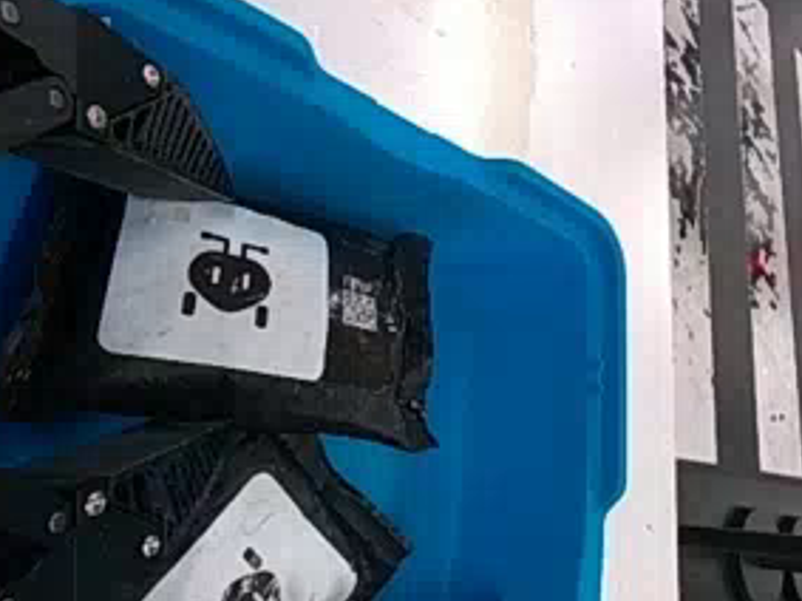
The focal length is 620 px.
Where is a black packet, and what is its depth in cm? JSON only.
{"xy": [230, 299], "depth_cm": 18.4}
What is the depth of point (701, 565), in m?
1.860
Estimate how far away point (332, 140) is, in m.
0.207
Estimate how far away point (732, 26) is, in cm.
275.6
